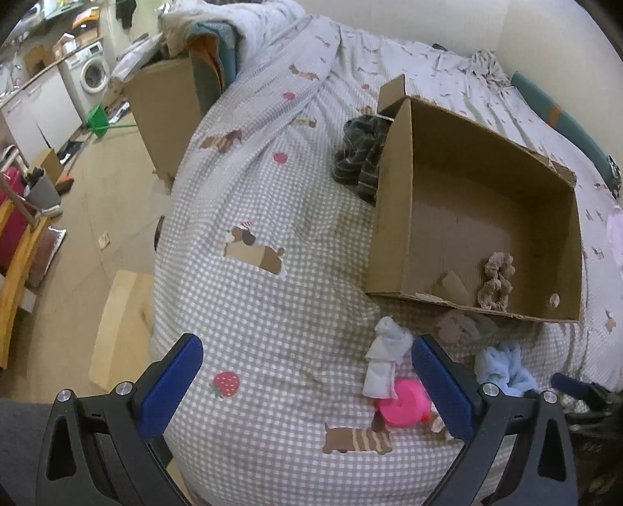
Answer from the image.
How far off is the point at 195,153 from whoever took this picture?
Answer:
Estimated at 362 millimeters.
the depth at the point at 367,365?
Answer:
Estimated at 207 millimeters.
Find the distance between the point at 122,105 and the camera.
Answer:
Roughly 1484 millimeters.
Please tell me whether the point at 251,64 or the point at 187,205 is farther from the camera.
Answer:
I think the point at 251,64.
Let me check the distance from the point at 367,365 to the point at 122,105.
Answer:
Around 2626 millimeters, point to point.
Which of these two is further from the camera: the point at 278,261, the point at 374,186?
Answer:
It's the point at 374,186.
distance the point at 278,261 and the point at 374,186
Answer:
Somewhere around 154 millimeters.
